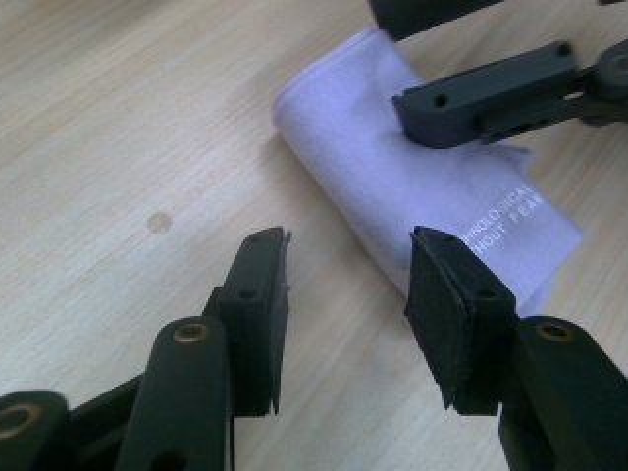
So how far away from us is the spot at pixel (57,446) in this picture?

Roughly 4.9 cm

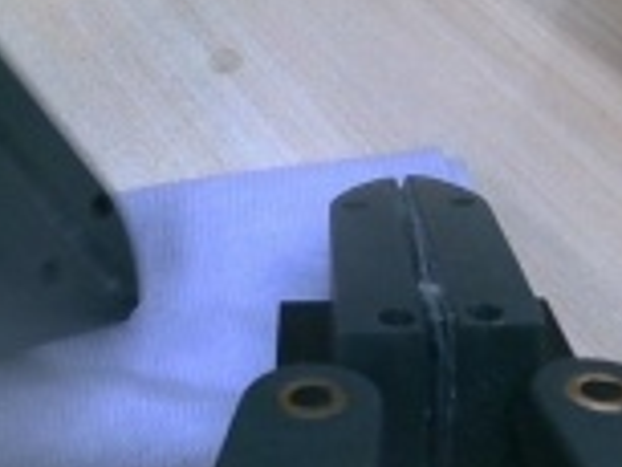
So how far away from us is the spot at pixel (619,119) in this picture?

Roughly 15.1 cm

